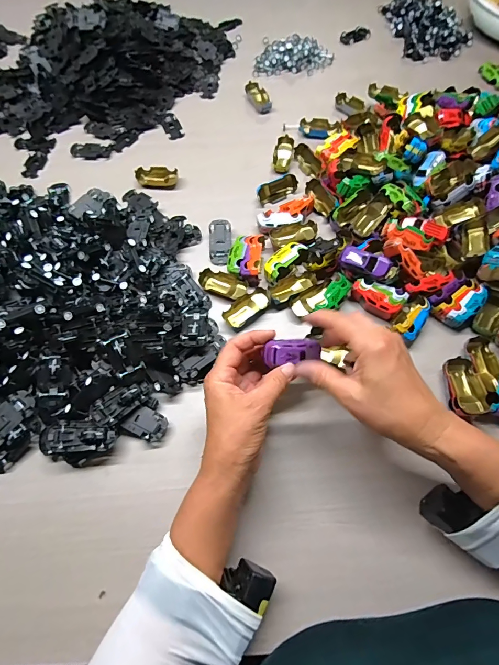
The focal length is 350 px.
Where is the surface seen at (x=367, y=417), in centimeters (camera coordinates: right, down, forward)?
(9.6, 6.9, 28.7)

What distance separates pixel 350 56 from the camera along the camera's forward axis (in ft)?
2.239

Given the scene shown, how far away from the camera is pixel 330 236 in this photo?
0.510m

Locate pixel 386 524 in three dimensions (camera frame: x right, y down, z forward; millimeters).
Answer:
(137, 193, 355)

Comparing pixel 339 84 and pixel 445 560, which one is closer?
pixel 445 560

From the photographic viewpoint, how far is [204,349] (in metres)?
0.413

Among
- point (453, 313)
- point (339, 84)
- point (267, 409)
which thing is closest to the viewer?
point (267, 409)

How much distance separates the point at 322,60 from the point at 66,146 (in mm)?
495

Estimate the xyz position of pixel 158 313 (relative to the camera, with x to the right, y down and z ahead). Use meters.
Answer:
(-0.103, -0.021, 0.401)

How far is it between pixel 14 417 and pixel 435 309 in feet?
1.622

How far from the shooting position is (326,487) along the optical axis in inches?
14.75

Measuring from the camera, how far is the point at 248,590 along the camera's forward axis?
291mm

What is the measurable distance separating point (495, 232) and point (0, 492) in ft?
2.183

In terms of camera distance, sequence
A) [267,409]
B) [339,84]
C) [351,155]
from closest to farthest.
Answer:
1. [267,409]
2. [351,155]
3. [339,84]

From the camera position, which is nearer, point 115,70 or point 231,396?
point 231,396

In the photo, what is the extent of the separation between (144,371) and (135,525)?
0.521 ft

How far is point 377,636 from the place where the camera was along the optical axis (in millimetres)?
223

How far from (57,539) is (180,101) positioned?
0.680 meters

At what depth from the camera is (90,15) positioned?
58.0 centimetres

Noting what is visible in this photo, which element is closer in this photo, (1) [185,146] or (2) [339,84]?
(1) [185,146]

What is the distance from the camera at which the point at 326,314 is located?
1.080 feet

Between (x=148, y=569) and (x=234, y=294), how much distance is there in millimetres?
303

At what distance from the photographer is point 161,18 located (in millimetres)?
704
